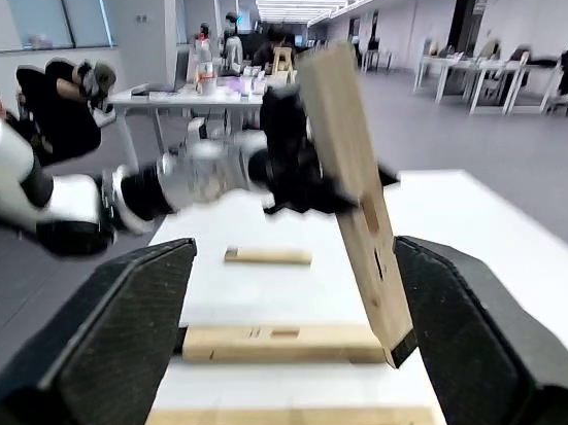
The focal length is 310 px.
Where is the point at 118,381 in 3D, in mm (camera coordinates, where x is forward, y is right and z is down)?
(62, -33, 34)

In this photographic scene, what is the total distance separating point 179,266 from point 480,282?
0.248 feet

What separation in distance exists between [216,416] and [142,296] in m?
0.236

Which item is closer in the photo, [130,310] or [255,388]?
[130,310]

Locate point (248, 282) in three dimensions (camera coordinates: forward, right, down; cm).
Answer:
(44.6, -5.0, 10.2)

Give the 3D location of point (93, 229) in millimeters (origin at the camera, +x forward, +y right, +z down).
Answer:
(297, -180, 17)

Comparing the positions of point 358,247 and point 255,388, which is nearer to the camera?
point 358,247

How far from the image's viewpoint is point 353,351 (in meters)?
0.316

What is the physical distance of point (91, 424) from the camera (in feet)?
0.180

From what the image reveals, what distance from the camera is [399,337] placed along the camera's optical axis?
24.3 cm

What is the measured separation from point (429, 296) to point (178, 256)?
0.223ft

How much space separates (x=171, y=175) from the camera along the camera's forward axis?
1.074 feet

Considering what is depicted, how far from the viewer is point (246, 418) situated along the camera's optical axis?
0.813 ft

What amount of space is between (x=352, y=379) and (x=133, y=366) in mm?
291

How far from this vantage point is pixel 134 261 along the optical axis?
0.071m

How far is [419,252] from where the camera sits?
0.082 meters

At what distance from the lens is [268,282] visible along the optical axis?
1.461 ft

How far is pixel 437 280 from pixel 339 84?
0.161 m

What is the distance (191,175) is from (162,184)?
35mm

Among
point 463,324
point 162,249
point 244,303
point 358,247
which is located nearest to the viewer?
point 463,324

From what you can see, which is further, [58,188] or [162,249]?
[58,188]

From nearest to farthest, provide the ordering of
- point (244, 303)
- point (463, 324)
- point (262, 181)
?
point (463, 324) < point (262, 181) < point (244, 303)

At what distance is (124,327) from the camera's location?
0.064 metres
